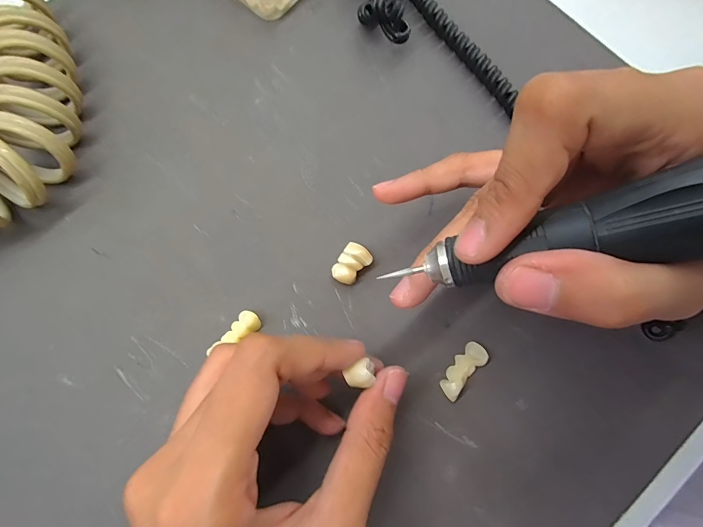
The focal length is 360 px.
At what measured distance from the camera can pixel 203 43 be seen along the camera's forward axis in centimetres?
20.5

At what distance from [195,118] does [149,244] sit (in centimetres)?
7.2

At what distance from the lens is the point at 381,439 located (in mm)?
128

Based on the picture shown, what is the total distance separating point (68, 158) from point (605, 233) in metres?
0.222

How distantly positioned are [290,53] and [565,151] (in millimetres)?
172

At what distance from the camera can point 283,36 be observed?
0.206 m

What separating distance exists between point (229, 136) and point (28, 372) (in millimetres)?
150

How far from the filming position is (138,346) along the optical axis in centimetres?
17.4

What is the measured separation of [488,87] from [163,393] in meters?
0.226

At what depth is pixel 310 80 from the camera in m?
0.201

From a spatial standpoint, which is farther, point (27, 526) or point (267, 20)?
point (267, 20)

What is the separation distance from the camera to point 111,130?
0.638ft

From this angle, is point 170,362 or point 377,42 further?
point 377,42

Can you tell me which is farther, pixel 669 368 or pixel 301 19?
pixel 301 19

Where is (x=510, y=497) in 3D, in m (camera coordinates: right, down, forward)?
(0.069, 0.102, 0.158)

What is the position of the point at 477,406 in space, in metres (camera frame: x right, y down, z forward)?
(0.058, 0.066, 0.168)

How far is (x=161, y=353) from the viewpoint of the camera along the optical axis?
17.4cm

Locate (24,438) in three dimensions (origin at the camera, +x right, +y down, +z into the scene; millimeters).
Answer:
(-152, 82, 169)

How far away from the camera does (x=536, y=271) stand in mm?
97

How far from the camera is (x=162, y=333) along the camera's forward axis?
0.175 metres

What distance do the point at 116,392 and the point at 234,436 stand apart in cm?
10.6
